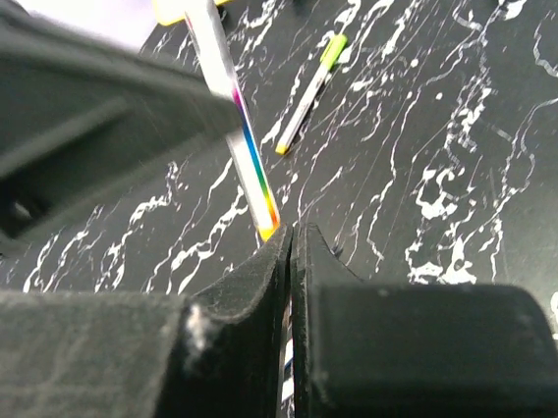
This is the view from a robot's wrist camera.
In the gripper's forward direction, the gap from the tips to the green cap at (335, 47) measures 28 cm.
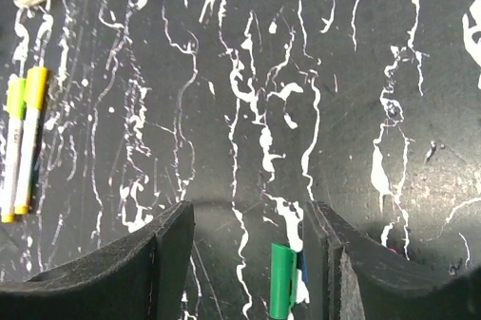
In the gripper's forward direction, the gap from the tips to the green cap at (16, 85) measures 22 cm.
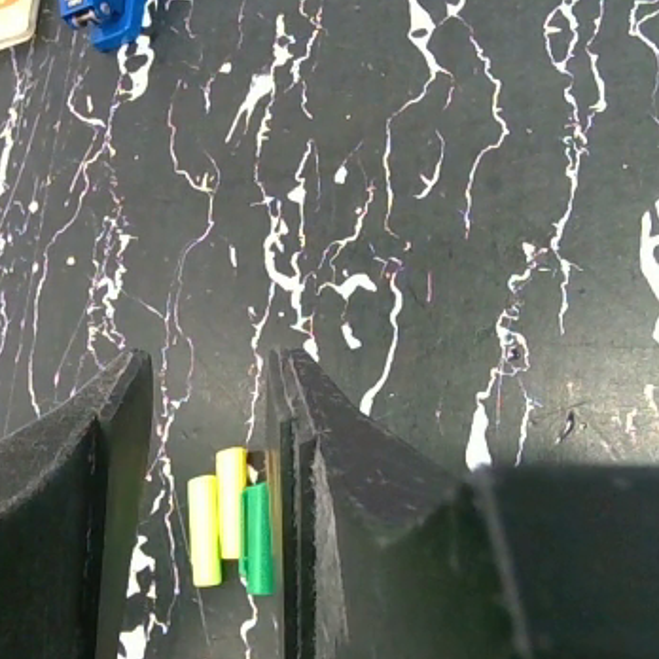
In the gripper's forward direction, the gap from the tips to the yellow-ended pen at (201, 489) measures 4 cm.
